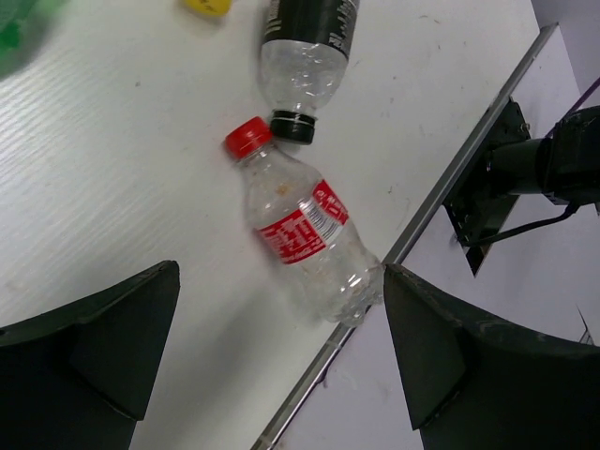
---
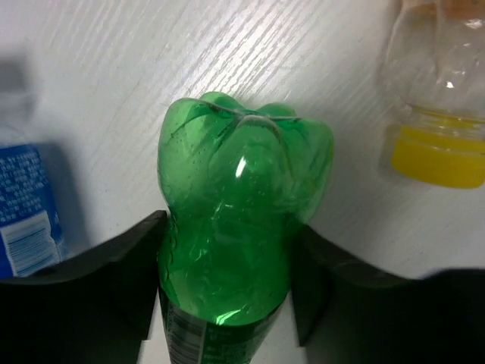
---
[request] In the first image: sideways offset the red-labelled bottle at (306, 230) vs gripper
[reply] right by 1.3 cm
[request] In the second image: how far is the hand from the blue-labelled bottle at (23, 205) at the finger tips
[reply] approx. 9.3 cm
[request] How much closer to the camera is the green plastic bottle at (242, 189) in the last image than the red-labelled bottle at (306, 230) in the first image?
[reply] 14.3 cm
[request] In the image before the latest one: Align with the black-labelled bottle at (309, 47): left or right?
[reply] right
